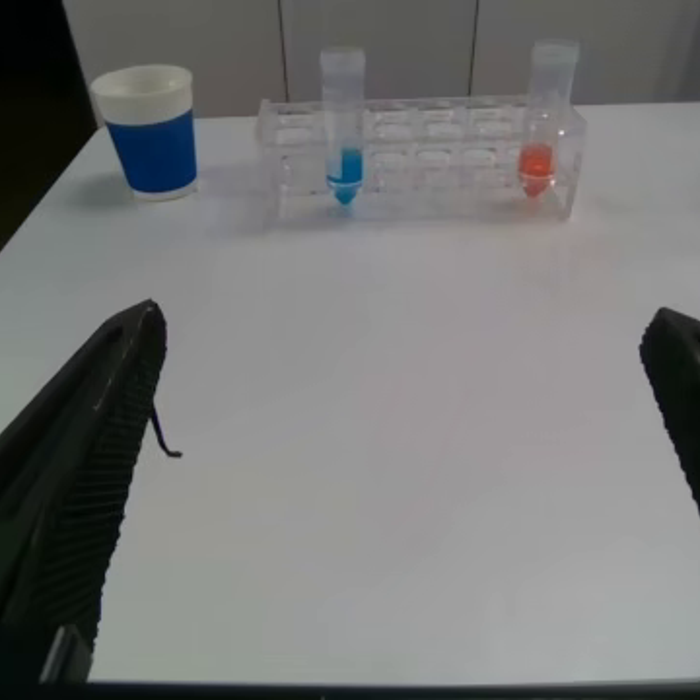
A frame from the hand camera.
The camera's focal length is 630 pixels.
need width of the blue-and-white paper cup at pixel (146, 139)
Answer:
6 cm.
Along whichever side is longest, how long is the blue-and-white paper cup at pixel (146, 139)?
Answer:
11 cm.
